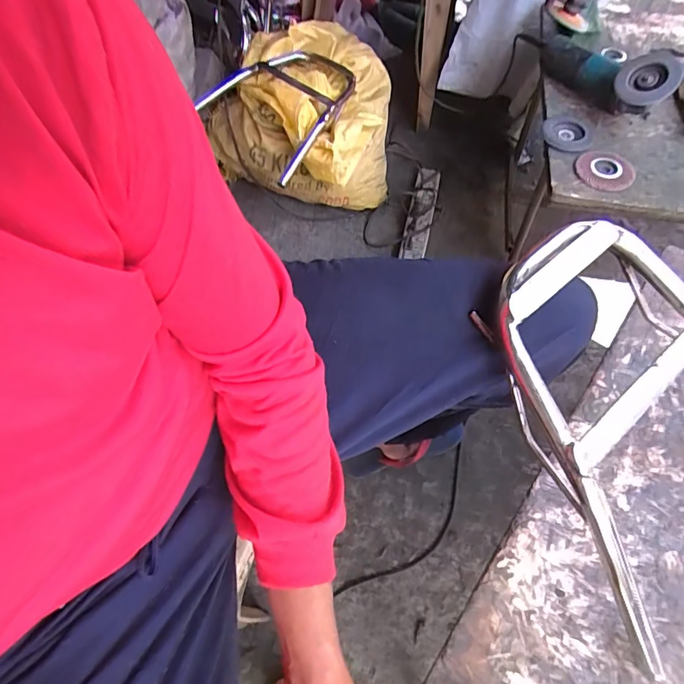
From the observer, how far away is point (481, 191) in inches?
53.31

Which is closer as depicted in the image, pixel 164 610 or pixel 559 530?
pixel 164 610

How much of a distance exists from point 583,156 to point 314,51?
75.9 centimetres

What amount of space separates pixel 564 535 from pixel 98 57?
1.844 ft

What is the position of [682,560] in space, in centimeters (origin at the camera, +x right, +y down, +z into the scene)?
(35.8, 23.0, 47.9)

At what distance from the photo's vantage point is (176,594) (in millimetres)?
360

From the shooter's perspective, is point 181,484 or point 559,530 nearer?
point 181,484

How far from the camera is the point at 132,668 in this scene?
33.2 cm

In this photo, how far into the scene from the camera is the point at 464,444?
3.115 feet

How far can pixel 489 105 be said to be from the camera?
132.0 cm

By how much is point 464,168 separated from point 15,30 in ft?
4.627

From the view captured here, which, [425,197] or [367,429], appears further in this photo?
[425,197]

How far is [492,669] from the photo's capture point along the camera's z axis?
434 mm

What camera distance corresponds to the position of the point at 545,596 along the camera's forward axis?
1.536 feet

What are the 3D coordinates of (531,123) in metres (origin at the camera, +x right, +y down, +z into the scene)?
(0.546, -0.629, 1.313)

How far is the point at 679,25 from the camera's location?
104.6 centimetres

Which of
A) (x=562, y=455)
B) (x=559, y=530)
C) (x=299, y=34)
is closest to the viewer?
(x=562, y=455)

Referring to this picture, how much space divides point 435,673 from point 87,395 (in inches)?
16.54

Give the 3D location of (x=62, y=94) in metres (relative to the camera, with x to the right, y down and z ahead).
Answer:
(-0.095, -0.085, 0.156)

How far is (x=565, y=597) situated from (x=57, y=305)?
52.6 centimetres

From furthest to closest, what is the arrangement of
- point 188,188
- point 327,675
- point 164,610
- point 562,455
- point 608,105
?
1. point 608,105
2. point 562,455
3. point 164,610
4. point 327,675
5. point 188,188

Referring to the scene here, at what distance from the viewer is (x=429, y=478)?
0.924 meters

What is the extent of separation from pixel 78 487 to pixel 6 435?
0.201 ft
